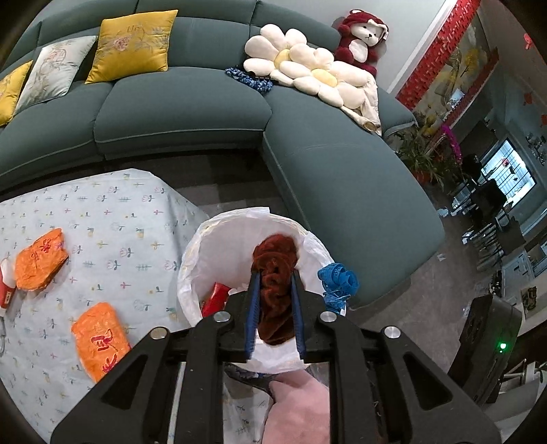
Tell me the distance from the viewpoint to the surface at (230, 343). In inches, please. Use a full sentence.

The depth of the surface at (230, 343) is 2.6 in.

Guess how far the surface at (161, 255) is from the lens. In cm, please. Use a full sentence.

The surface at (161, 255) sits 28.3 cm from the camera.

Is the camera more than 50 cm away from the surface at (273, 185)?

yes

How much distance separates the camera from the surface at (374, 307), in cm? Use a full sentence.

The surface at (374, 307) is at a depth of 91.1 cm.

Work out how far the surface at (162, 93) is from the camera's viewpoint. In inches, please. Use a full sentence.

The surface at (162, 93) is at a depth of 23.8 in.

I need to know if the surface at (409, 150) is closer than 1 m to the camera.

no

